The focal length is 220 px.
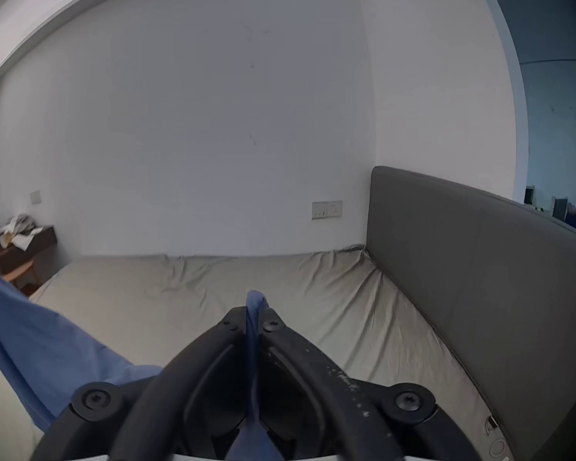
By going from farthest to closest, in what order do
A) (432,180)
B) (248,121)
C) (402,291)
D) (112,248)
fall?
(112,248) > (248,121) > (402,291) > (432,180)

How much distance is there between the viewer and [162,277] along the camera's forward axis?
3.297ft

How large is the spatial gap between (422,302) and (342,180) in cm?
75.3

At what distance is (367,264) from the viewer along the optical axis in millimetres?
1151

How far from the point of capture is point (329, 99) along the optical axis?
3.342ft

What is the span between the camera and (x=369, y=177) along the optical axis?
3.911 feet

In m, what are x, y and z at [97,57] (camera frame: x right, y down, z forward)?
(-1.172, -1.096, 0.693)

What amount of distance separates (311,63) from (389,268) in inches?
44.40

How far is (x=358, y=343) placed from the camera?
0.668m

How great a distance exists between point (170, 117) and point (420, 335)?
1.518 m

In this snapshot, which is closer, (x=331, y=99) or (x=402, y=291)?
(x=402, y=291)

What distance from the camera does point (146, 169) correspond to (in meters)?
1.030

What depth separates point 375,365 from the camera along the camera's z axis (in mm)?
576

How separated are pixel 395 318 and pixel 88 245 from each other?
6.274 feet

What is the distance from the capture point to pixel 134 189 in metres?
1.058

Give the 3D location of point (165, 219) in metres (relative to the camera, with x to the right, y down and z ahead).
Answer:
(-0.718, -0.058, 1.148)

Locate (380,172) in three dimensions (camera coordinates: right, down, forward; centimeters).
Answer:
(47.9, -28.9, 104.0)

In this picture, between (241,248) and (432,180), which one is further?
(241,248)

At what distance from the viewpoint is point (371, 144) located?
1127mm

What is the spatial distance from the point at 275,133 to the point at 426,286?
987 millimetres

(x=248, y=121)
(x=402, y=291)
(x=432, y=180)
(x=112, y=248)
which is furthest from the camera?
(x=112, y=248)

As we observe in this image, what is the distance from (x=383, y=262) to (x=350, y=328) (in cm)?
47.3

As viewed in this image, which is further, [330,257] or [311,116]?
[330,257]
